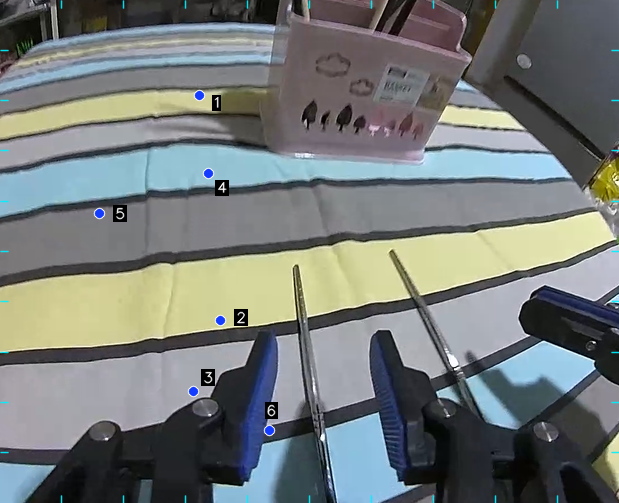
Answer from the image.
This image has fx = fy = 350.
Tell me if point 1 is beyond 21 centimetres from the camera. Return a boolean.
True
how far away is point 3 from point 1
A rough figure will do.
Approximately 27 centimetres.
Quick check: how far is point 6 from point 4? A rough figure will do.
Approximately 17 centimetres.
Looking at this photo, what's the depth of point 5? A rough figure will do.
Approximately 19 centimetres.
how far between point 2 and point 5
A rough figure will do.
Approximately 11 centimetres.
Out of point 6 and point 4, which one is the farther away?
Point 4.
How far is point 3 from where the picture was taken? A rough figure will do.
Approximately 15 centimetres.
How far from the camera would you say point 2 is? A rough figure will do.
Approximately 17 centimetres.
